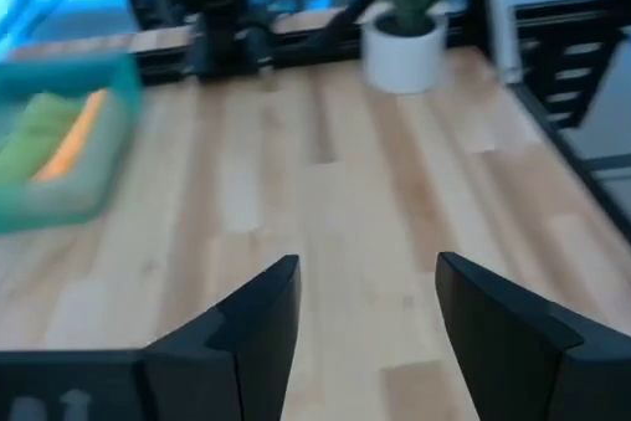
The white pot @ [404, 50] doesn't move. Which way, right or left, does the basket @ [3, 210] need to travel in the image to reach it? right
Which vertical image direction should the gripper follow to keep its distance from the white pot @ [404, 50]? down
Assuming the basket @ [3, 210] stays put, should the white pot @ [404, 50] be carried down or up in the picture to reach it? down
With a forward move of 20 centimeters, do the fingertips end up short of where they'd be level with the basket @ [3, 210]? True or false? True
